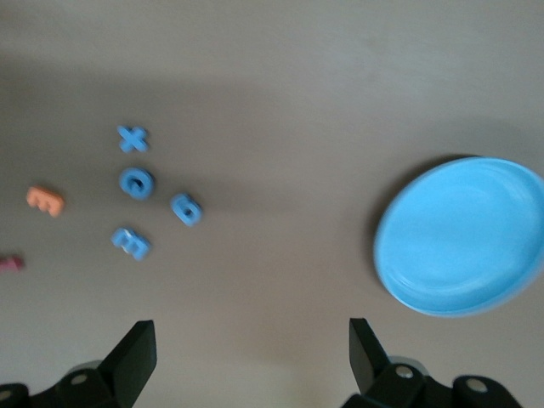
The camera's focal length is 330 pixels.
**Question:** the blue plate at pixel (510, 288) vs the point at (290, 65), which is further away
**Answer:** The blue plate at pixel (510, 288)

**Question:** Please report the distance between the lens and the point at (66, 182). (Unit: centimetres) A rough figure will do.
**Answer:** Approximately 36 centimetres

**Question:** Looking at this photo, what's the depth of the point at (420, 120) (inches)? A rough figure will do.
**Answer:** Approximately 13 inches

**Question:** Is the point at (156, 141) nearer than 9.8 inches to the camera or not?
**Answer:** No

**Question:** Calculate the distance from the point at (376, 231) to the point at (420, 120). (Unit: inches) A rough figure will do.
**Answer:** Approximately 5 inches

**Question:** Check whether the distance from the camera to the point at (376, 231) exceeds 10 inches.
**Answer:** Yes

